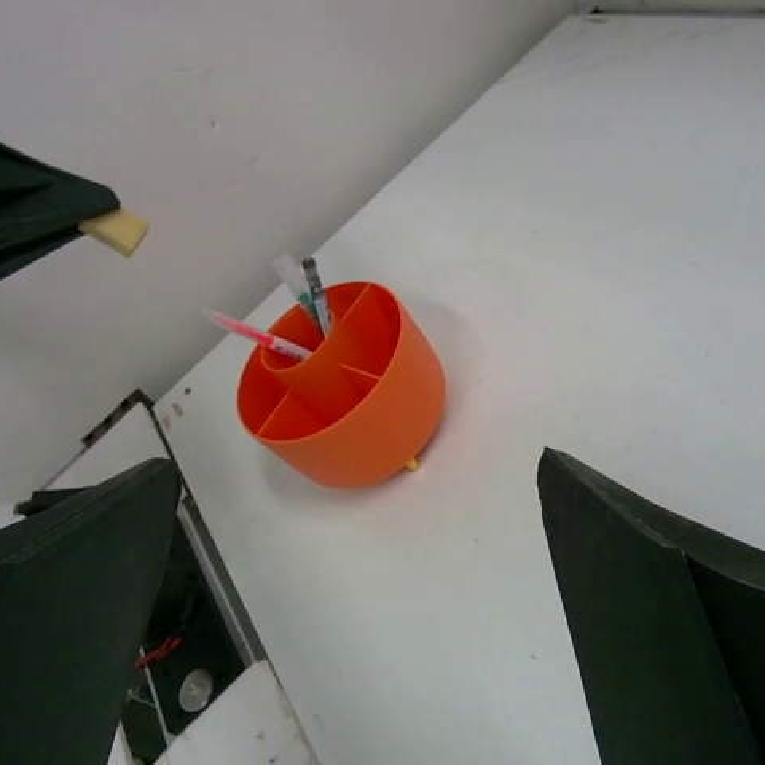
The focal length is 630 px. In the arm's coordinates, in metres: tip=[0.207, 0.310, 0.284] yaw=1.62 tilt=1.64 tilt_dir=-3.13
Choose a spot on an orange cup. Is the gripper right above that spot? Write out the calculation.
Orange cup: pixel (349, 415)
Going straight down, the gripper lands at: (625, 741)
Offset right in the picture ≈ -0.103 m
Offset up in the picture ≈ 0.184 m
Picture right, in the arm's axes = (cos(yaw), sin(yaw)) = (cos(1.62), sin(1.62)) = (-0.049, 0.999)
Picture up, in the arm's axes = (-sin(yaw), cos(yaw)) = (-0.999, -0.049)
Move = offset right · picture right + offset up · picture up = -0.103 · (-0.049, 0.999) + 0.184 · (-0.999, -0.049) = (-0.179, -0.112) m
Target = tip + move = (0.207, 0.310) + (-0.179, -0.112) = (0.028, 0.198) m
Length of the move = √((-0.179)² + (-0.112)²) = 0.211 m
Lined up (within 0.02 m)? 0.211 ≥ 0.02, so no
